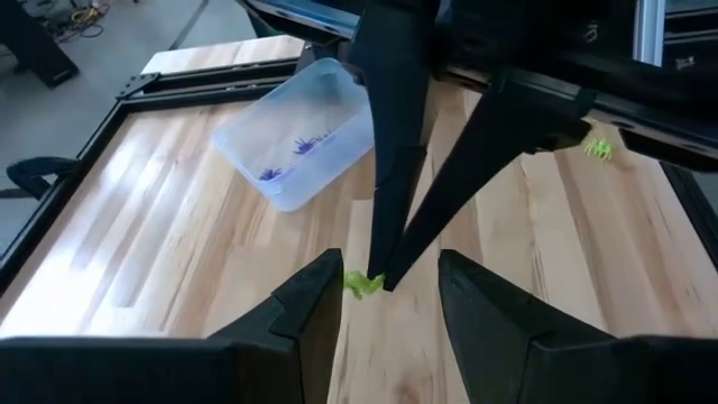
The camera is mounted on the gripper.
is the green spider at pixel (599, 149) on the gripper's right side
Yes.
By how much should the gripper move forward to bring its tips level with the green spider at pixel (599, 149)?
290 millimeters or so.
